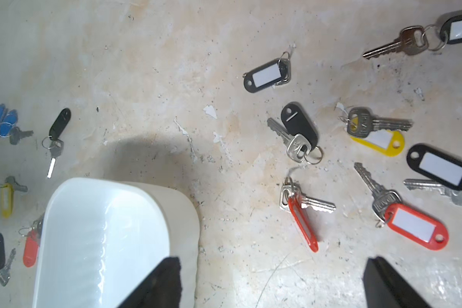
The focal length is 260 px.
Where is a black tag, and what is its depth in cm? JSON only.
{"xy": [296, 121], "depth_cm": 25.4}
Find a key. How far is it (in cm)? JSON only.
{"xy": [411, 43], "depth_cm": 22.8}
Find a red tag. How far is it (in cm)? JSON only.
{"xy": [418, 227], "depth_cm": 21.2}
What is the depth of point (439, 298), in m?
0.20
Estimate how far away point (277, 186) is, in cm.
25.7
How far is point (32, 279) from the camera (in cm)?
37.0
